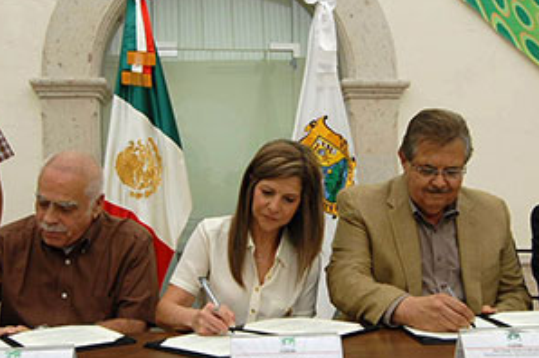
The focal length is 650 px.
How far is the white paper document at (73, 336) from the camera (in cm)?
155.8
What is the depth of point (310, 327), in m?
1.663
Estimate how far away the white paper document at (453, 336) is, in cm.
152.6
